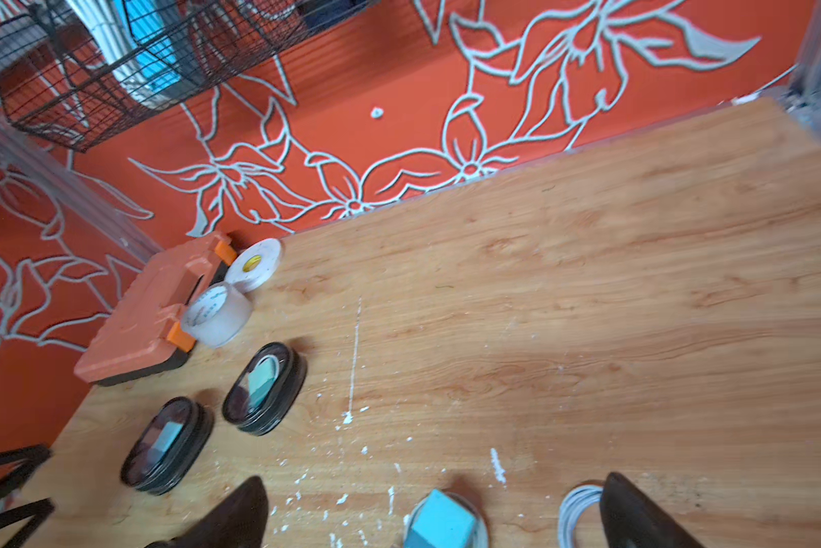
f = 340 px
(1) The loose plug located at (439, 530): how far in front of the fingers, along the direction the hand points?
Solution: 3.7 inches
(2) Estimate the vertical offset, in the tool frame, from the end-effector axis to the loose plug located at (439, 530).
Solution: down 6.8 inches
